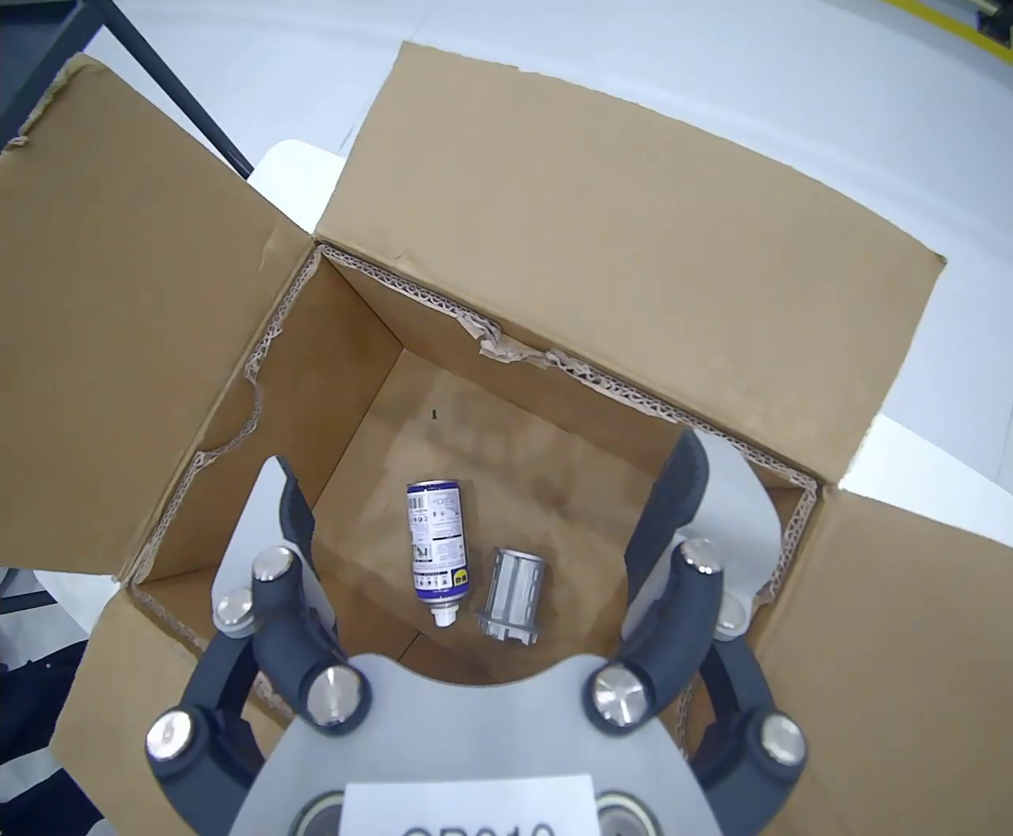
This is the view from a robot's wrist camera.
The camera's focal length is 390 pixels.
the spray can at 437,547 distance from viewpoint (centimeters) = 30.1
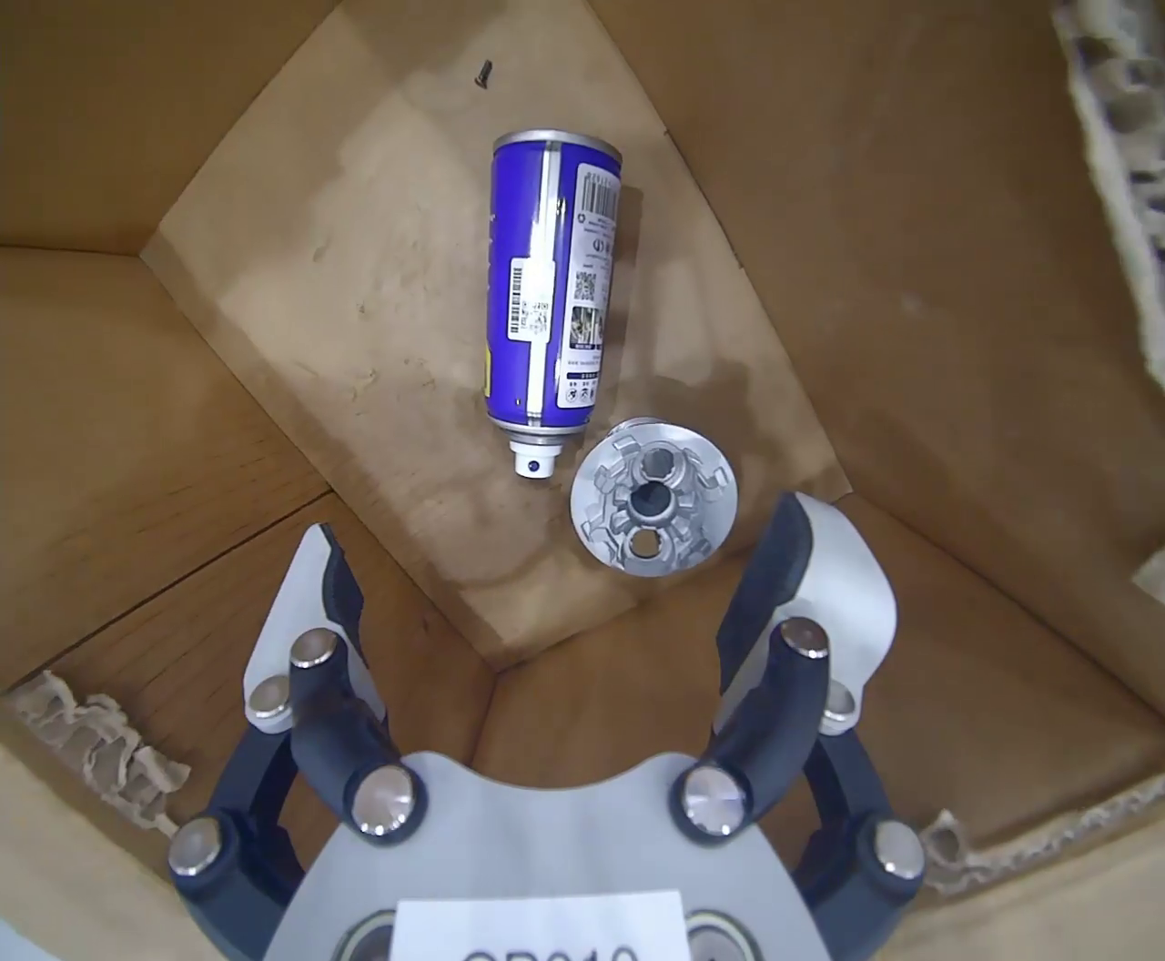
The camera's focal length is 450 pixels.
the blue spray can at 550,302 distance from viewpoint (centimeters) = 15.1
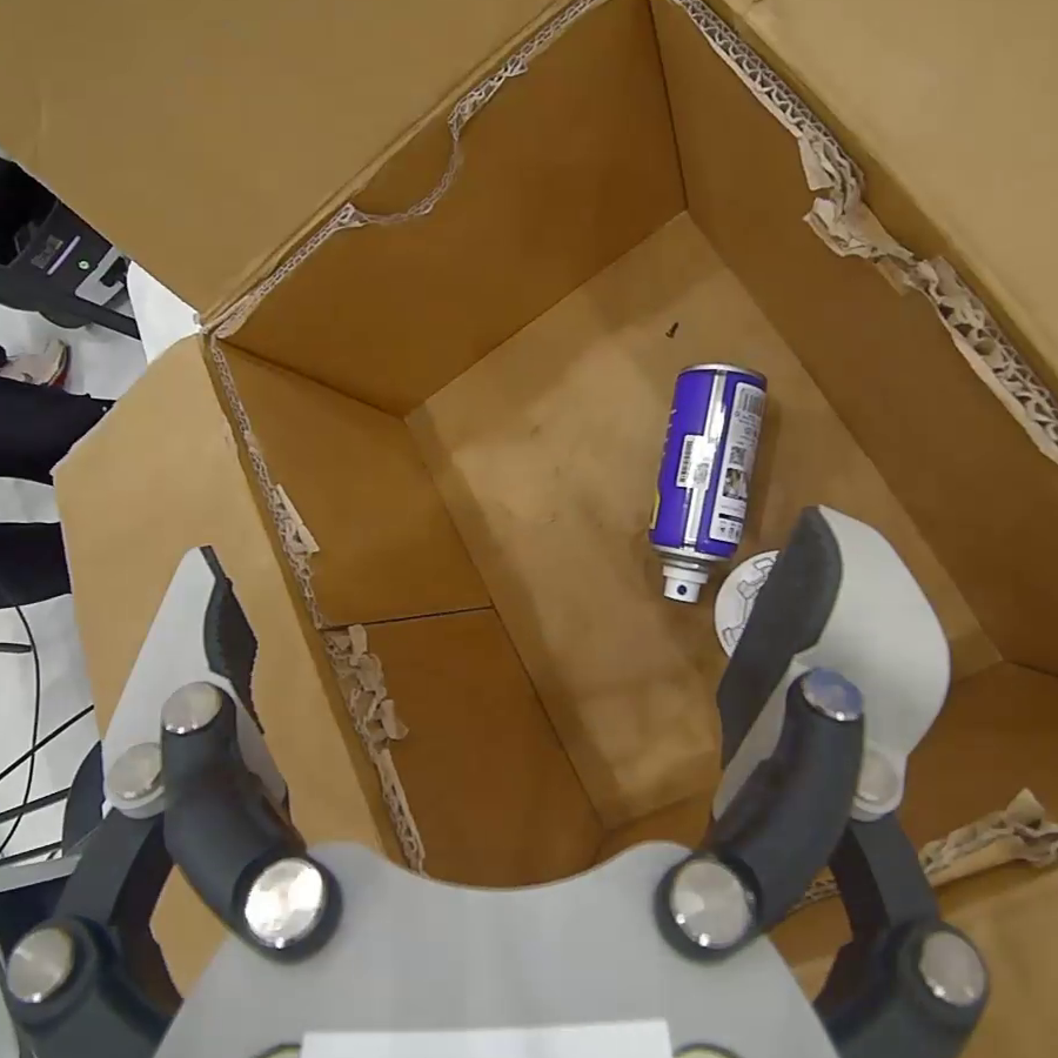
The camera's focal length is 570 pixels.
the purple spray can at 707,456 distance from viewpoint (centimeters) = 27.2
